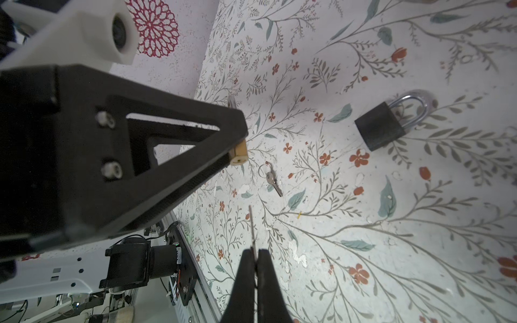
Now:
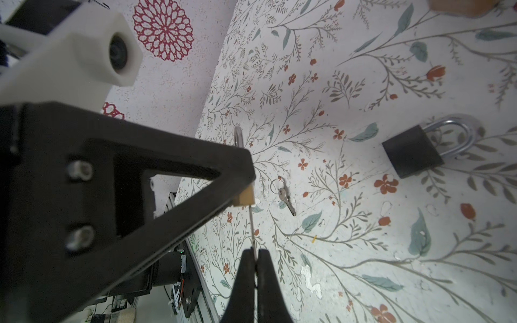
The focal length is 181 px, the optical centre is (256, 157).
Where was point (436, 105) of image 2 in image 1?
[400, 83]
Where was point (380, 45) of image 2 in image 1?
[352, 32]
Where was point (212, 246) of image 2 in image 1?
[207, 235]
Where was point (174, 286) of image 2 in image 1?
[170, 278]
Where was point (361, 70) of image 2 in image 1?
[337, 56]
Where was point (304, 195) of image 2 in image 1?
[290, 176]
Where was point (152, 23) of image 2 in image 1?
[135, 19]
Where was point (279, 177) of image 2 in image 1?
[266, 162]
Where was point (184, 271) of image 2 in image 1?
[180, 263]
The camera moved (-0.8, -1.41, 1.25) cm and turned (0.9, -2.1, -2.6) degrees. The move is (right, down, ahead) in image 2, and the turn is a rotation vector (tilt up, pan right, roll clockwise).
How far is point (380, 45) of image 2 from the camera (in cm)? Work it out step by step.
In image 1: (352, 32)
Lens distortion: small, but non-square pixels can throw off triangulation
Depth ~ 19.0 cm
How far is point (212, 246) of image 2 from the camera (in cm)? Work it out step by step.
In image 1: (207, 235)
Lens distortion: small, but non-square pixels can throw off triangulation
Depth ~ 35.9 cm
